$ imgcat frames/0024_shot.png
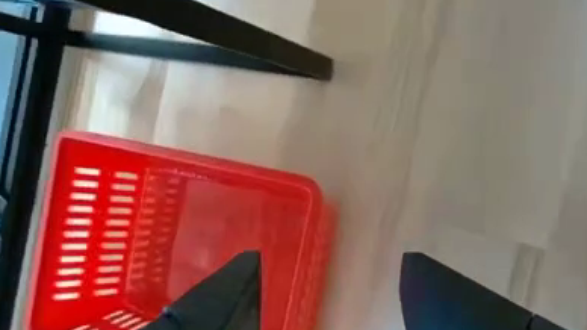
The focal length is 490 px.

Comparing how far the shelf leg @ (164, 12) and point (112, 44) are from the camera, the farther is point (112, 44).
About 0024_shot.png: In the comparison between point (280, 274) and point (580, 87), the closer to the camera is point (580, 87).
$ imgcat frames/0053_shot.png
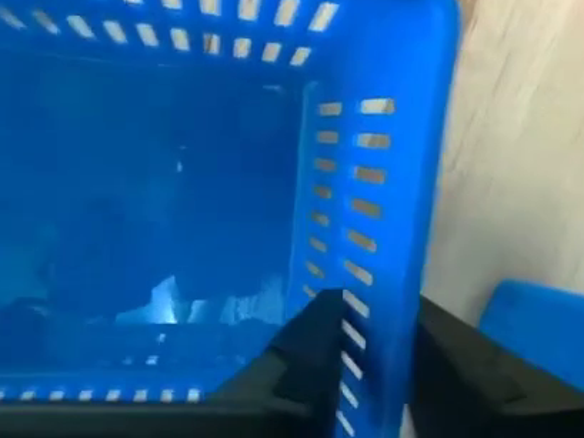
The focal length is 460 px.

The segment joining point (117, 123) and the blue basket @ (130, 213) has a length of 2 centimeters.
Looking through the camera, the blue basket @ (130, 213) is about 13 centimeters away.
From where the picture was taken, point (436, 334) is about 8 centimeters away.
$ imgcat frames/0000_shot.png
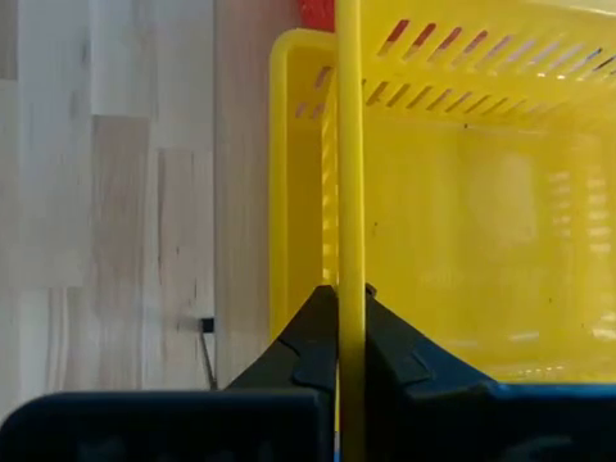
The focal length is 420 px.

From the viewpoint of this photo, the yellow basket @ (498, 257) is 19 centimeters away.
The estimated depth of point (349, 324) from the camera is 8 centimeters.
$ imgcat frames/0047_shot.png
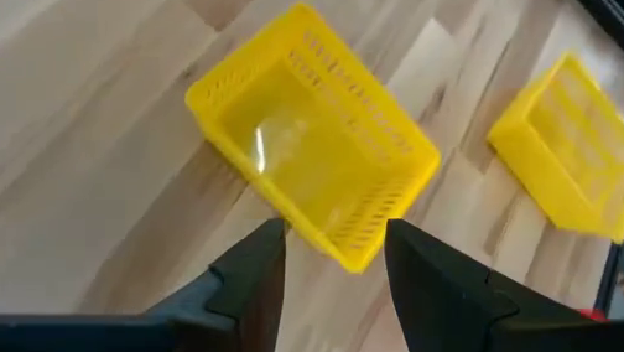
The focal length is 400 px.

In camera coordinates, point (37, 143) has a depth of 24 centimeters.
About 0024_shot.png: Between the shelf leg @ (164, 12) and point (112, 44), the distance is 20 centimeters.
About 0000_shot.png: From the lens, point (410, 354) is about 7 centimeters away.
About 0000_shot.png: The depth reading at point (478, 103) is 18 centimeters.
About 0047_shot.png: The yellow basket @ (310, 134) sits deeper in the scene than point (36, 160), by 8 centimeters.
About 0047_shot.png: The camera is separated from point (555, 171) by 36 centimeters.
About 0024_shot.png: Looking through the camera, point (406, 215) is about 23 centimeters away.
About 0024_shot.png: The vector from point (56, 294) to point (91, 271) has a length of 2 centimeters.
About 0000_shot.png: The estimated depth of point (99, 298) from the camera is 29 centimeters.
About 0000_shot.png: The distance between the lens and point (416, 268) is 18 centimeters.
